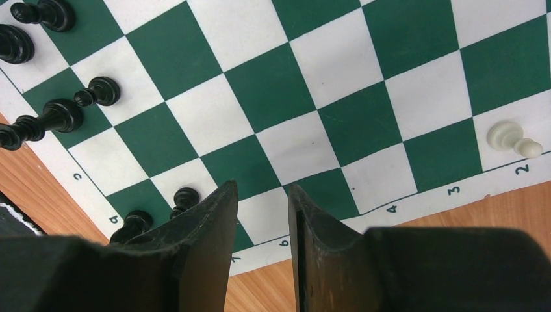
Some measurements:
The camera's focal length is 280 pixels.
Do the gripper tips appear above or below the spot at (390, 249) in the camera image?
above
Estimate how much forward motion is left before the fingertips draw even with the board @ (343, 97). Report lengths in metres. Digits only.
0.035
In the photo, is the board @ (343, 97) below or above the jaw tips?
above
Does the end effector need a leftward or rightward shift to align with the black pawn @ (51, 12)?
left
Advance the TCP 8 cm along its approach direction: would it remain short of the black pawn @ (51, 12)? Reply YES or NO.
NO
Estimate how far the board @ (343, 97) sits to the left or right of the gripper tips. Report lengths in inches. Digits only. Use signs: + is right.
+1.7
